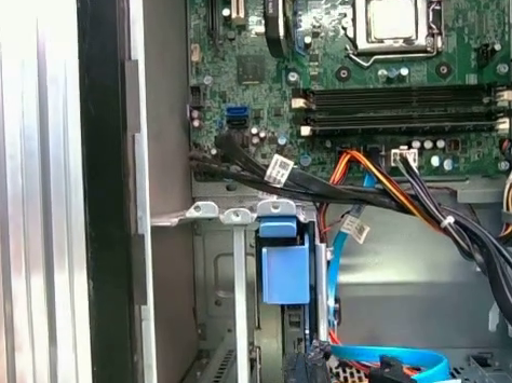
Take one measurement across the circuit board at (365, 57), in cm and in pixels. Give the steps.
True size ≈ 24.3 cm
Opposite edges: (190, 57), (510, 57)
Size in pixels = 510 − 190 = 320 px
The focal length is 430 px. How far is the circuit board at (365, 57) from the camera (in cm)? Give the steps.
Depth = focal length × true size / size in pixels = 430 × 24.3 / 320 = 32.7 cm
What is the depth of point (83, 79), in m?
0.18
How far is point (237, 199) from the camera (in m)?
0.35
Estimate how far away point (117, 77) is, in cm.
18.0
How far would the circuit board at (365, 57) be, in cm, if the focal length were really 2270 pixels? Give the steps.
Depth = focal length × true size / size in pixels = 2270 × 24.3 / 320 = 172.4 cm
